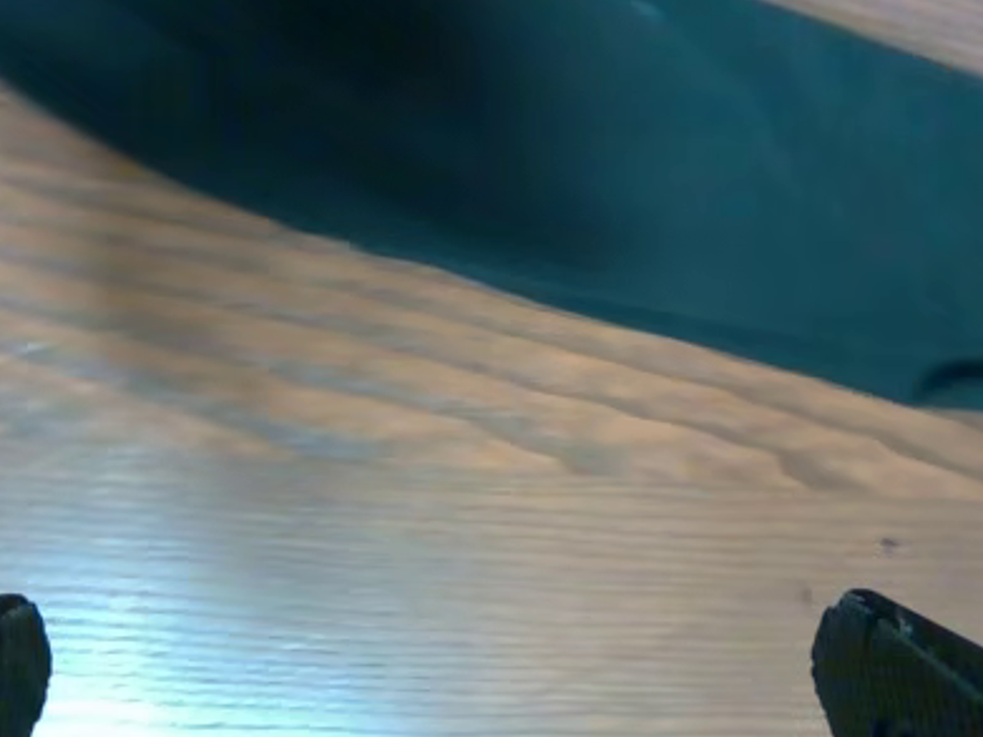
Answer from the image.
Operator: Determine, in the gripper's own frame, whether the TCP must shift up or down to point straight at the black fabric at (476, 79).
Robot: up
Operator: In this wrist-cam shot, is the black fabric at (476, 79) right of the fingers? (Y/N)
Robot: Y
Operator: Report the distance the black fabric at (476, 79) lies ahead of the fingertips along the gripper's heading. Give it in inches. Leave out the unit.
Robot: 7.6
